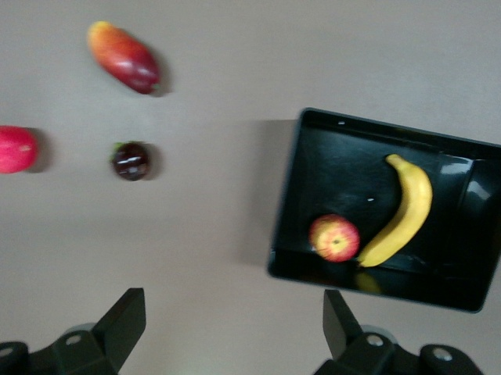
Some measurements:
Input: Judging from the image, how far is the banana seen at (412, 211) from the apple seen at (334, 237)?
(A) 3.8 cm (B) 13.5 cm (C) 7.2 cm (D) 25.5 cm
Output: B
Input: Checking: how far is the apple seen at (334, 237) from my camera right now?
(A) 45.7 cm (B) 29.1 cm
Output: A
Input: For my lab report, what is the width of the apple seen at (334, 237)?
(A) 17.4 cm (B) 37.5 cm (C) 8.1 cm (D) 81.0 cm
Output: C
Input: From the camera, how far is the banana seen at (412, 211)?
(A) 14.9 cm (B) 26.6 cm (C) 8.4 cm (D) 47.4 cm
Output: D
